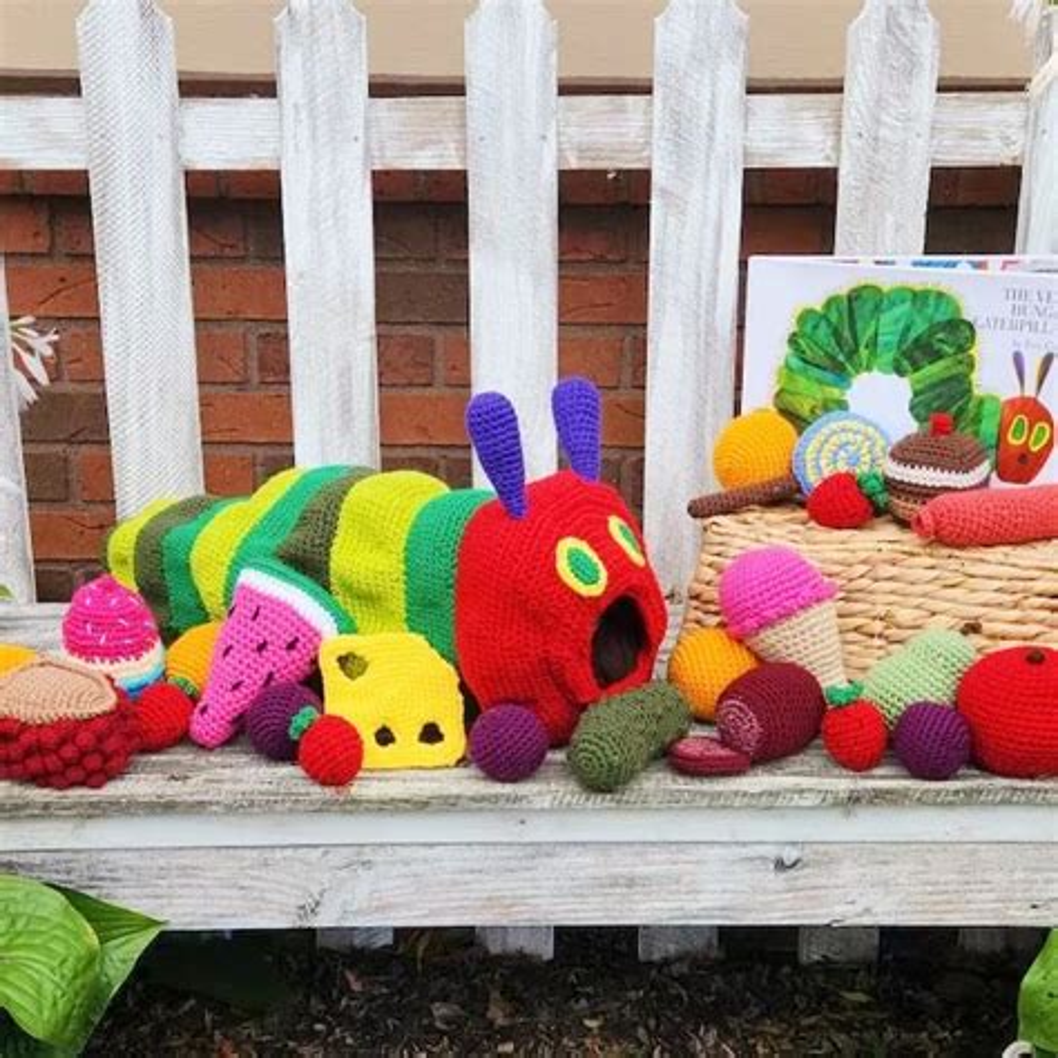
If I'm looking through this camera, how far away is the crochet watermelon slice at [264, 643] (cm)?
~180 centimetres

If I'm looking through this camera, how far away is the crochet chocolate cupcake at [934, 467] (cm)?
~184 centimetres

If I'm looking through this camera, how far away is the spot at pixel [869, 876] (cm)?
~176 centimetres

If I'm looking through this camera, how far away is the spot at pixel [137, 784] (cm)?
~174 centimetres

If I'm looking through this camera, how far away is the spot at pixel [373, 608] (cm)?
~183 centimetres

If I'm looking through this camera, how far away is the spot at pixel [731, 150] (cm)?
~214 centimetres

